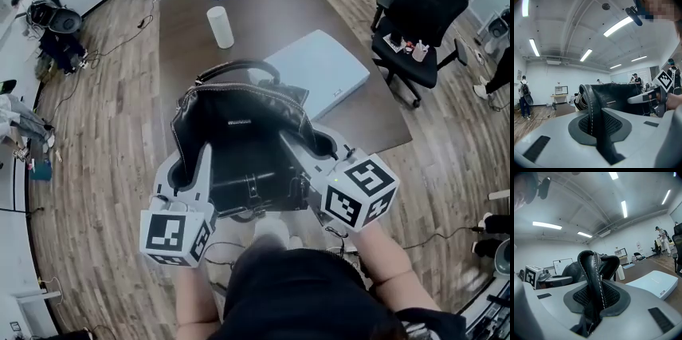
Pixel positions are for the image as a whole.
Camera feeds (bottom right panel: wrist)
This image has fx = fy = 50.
[request] Distance of pixel (x=560, y=220) from the lens? Give it in metres. Number only.
[reply] 1.80
[request] If you stretched a string from pixel (x=554, y=271) straight to pixel (x=560, y=220), how long would it be? Give it in metres. Number only.
[reply] 2.61
[request] how far away is pixel (x=615, y=286) from the camera in this shot
Give it in metres. Number only.
[reply] 0.08
[request] Who is nearer to the camera, pixel (x=558, y=246) or pixel (x=606, y=231)?
[reply] pixel (x=558, y=246)
[request] How much extra distance from the camera does pixel (x=633, y=223) have compared with pixel (x=554, y=271)? Give it in metres. Number only.
[reply] 0.77
[request] What's the straight distance from pixel (x=606, y=231) over to pixel (x=572, y=228)? Give it in metres. Number only.
[reply] 2.40
[request] Find the distance between pixel (x=572, y=228) and the camera. Give it in metres. Number only.
[reply] 2.66
